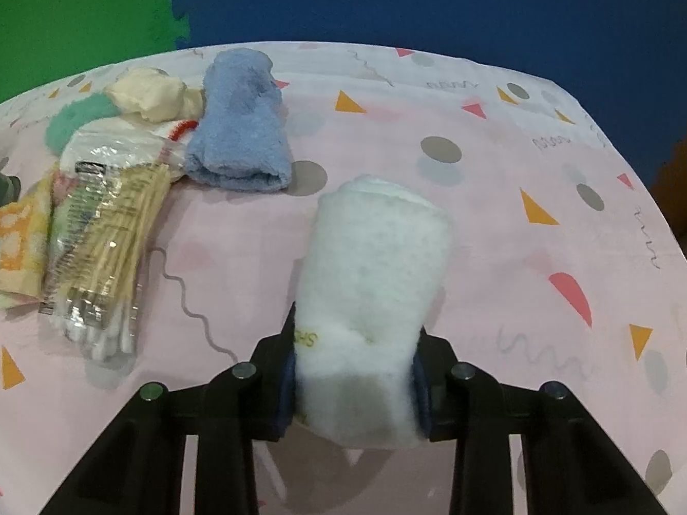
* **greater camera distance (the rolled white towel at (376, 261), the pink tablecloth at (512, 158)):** pink tablecloth
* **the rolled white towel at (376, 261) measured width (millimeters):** 40
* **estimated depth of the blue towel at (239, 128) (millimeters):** 158
